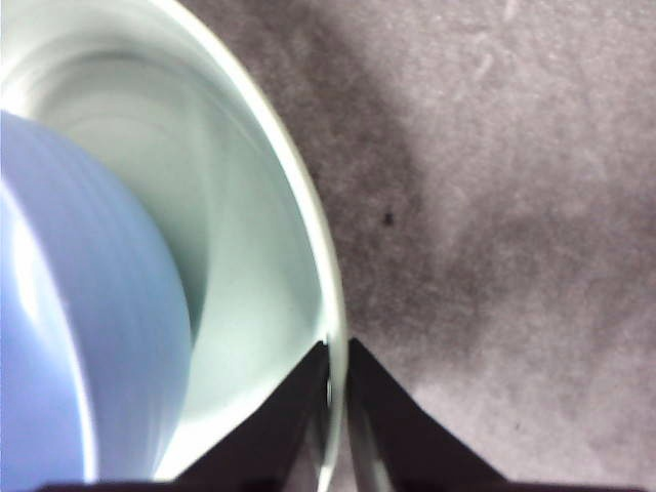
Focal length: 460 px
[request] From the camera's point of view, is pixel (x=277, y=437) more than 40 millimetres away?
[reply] Yes.
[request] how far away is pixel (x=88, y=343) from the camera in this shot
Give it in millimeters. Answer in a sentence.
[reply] Looking through the camera, pixel (x=88, y=343) is about 91 millimetres away.
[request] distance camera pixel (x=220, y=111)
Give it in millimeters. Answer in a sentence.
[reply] From where the picture was taken, pixel (x=220, y=111) is about 139 millimetres away.
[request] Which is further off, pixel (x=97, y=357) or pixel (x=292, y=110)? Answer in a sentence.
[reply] In this photo, of pixel (x=97, y=357) and pixel (x=292, y=110), the more distant one is pixel (x=292, y=110).
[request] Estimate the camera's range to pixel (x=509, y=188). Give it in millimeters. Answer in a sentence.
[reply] The distance between the lens and pixel (x=509, y=188) is 111 millimetres.
